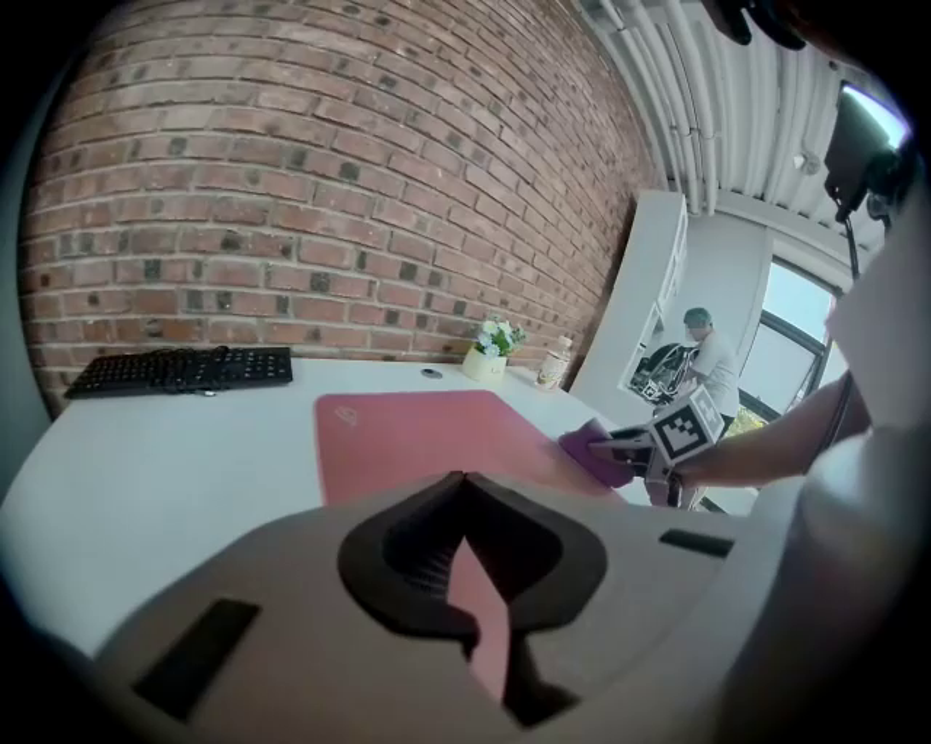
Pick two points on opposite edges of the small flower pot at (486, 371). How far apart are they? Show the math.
Actual size ≈ 11.7 cm
Edges: (465, 361), (503, 373)
Size in pixels = √((503 − 465)² + (373 − 361)²) = 40 px
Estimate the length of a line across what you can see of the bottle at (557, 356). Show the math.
Actual size ≈ 17.3 cm
Edges: (544, 388), (566, 337)
Size in pixels = √((566 − 544)² + (388 − 337)²) = 56 px
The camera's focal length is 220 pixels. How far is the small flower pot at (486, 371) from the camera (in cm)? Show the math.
Depth = focal length × actual size / size in pixels = 220 × 11.7 / 40 = 64.3 cm
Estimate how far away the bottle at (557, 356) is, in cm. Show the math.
Depth = focal length × actual size / size in pixels = 220 × 17.3 / 56 = 68.0 cm
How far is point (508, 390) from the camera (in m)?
0.608
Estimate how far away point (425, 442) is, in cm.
31.4
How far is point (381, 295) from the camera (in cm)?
48.4
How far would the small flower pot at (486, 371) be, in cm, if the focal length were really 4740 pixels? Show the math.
Depth = focal length × actual size / size in pixels = 4740 × 11.7 / 40 = 1386.5 cm
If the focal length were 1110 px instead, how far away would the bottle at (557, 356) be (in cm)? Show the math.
Depth = focal length × actual size / size in pixels = 1110 × 17.3 / 56 = 342.9 cm
